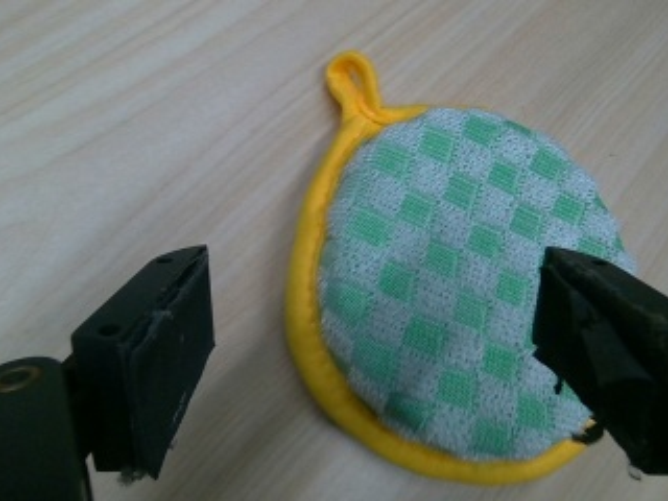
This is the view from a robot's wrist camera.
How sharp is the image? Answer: Somewhat soft and slightly grainy.
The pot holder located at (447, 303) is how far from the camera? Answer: 5.4 inches.
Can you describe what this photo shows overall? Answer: A round, padded cloth item with a green and pale grey checkered pattern lies flat, edged in yellow with a small yellow hanging loop. Two black gripper fingers reach in from the left and right sides, with the right one overlapping the edge of the cloth item.
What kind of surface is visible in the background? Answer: It is a light, flat surface with a wood-grain pattern.
